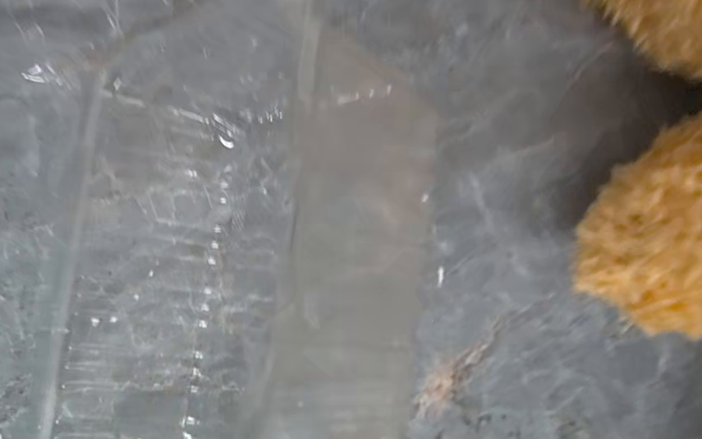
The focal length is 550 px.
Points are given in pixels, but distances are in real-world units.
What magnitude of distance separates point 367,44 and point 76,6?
123mm

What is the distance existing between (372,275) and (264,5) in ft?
0.37

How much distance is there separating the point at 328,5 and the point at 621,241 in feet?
0.43

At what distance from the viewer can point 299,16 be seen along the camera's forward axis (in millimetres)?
223

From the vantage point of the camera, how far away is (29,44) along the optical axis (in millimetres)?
208

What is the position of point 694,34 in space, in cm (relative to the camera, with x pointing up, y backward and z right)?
(5.6, -19.5, 10.6)

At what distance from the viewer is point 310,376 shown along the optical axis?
0.22m

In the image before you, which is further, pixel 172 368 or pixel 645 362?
pixel 645 362

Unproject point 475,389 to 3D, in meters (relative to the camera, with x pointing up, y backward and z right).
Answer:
(-0.058, -0.226, 0.044)

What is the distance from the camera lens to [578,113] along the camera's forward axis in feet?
0.77

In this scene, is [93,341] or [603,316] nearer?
[93,341]

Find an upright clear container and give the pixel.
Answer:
(341, 269)

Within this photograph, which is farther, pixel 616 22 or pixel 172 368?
pixel 616 22

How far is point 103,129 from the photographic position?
0.692 ft

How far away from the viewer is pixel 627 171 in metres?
0.21

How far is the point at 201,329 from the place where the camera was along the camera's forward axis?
213 millimetres

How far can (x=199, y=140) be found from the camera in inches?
8.50

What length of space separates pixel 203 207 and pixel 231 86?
48mm
